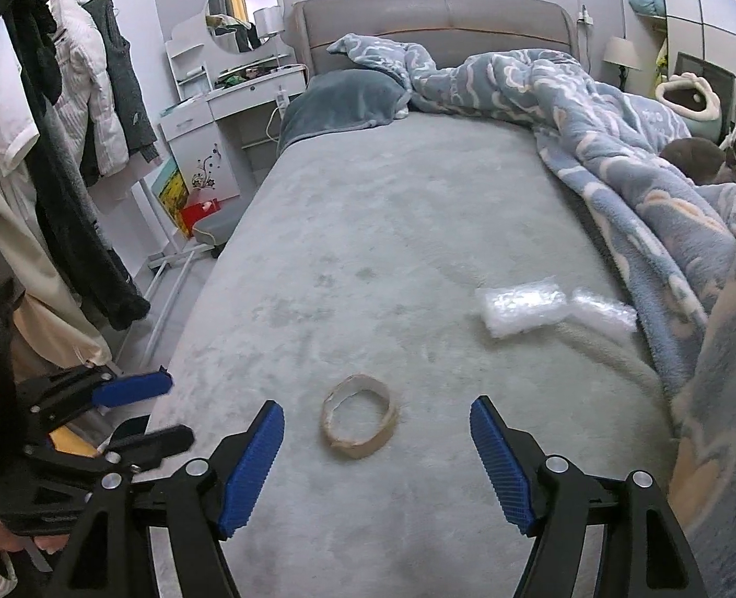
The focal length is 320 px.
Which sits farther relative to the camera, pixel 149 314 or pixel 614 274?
pixel 149 314

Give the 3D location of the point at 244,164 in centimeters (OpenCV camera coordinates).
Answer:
(-71.4, -78.6, 164.8)

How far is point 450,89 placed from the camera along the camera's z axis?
2.470 ft

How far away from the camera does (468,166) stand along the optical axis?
1.628ft

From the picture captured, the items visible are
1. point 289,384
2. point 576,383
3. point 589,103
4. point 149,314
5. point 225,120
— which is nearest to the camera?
point 576,383

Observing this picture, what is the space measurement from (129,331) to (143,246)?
1.466ft

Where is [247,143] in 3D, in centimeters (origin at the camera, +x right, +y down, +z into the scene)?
(-70.1, -91.0, 161.6)

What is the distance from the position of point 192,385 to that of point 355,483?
0.571 feet

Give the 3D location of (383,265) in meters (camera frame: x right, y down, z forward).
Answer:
(0.016, -0.034, 0.324)

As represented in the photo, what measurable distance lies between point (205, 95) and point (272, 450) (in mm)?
1779

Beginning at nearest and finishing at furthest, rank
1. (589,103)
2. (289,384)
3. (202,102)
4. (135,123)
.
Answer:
(289,384), (589,103), (135,123), (202,102)

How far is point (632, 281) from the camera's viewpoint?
22.1 centimetres

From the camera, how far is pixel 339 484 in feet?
0.56

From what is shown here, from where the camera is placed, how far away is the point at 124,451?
0.11 meters

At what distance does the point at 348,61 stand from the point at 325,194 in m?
1.20

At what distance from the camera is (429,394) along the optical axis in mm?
209

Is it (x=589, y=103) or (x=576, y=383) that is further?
(x=589, y=103)

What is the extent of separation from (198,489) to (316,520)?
0.12 m

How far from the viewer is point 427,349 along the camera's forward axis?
23.8cm

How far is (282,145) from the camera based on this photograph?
89.4 cm

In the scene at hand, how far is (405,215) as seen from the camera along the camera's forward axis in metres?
0.39

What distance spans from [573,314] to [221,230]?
1336 mm

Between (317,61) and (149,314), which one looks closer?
(149,314)
